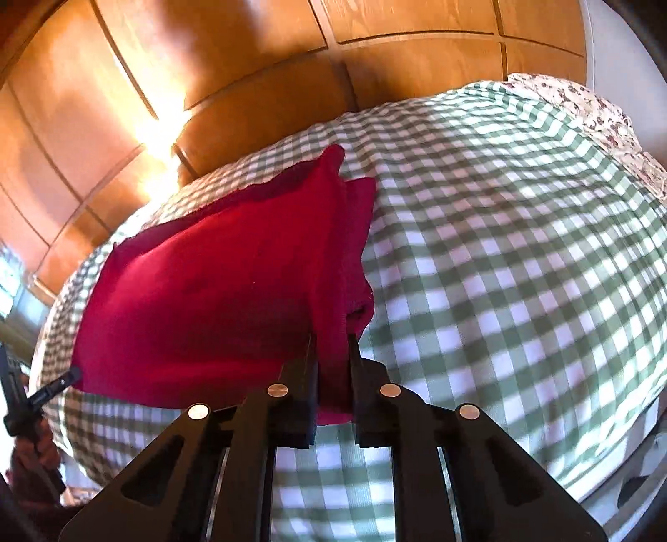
nearer item, the cloth located at x=208, y=300 vs the surface at x=396, y=87: the cloth located at x=208, y=300
more distant: the bed cover located at x=520, y=271 or the surface at x=210, y=192: the surface at x=210, y=192
greater camera distance (the surface at x=184, y=195, the surface at x=245, y=420): the surface at x=184, y=195
proximity winner the surface at x=519, y=111 vs the surface at x=304, y=213: the surface at x=304, y=213
